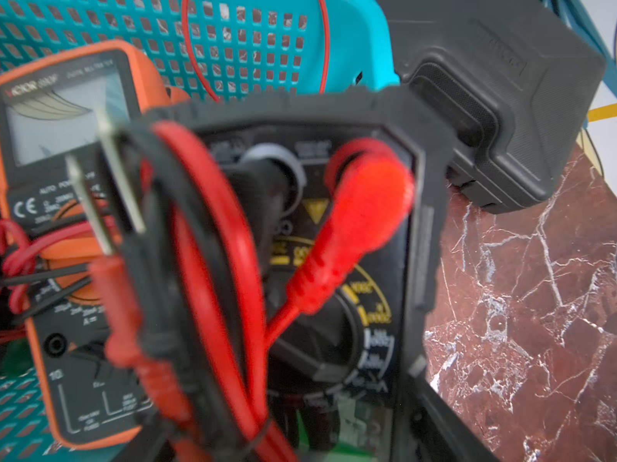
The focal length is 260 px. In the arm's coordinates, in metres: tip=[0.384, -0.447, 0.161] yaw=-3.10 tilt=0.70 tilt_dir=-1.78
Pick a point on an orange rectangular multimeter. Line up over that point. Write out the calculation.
Orange rectangular multimeter: at (54, 192)
Spot straight below the gripper: (271, 324)
Error right in the picture ≈ -0.109 m
Error up in the picture ≈ 0.071 m
Picture right, in the arm's axes = (cos(yaw), sin(yaw)) = (cos(-3.10), sin(-3.10)) = (-0.999, -0.042)
Picture up, in the arm's axes = (-sin(yaw), cos(yaw)) = (0.042, -0.999)
Move = error right × picture right + error up × picture up = -0.109 × (-0.999, -0.042) + 0.071 × (0.042, -0.999) = (0.112, -0.066) m
New position = tip + move = (0.384, -0.447) + (0.112, -0.066) = (0.496, -0.513) m
Distance to move = √(0.112² + (-0.066)²) = 0.130 m
Already lined up (within 0.02 m)? 0.130 ≥ 0.02, so no
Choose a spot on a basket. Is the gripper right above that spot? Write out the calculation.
Basket: at (358, 51)
Spot straight below the gripper: (271, 324)
Error right in the picture ≈ 0.049 m
Error up in the picture ≈ 0.182 m
Picture right, in the arm's axes = (cos(yaw), sin(yaw)) = (cos(-3.10), sin(-3.10)) = (-0.999, -0.042)
Picture up, in the arm's axes = (-sin(yaw), cos(yaw)) = (0.042, -0.999)
Move = error right × picture right + error up × picture up = 0.049 × (-0.999, -0.042) + 0.182 × (0.042, -0.999) = (-0.041, -0.184) m
New position = tip + move = (0.384, -0.447) + (-0.041, -0.184) = (0.343, -0.631) m
Distance to move = √((-0.041)² + (-0.184)²) = 0.189 m
Lined up (within 0.02 m)? 0.189 ≥ 0.02, so no
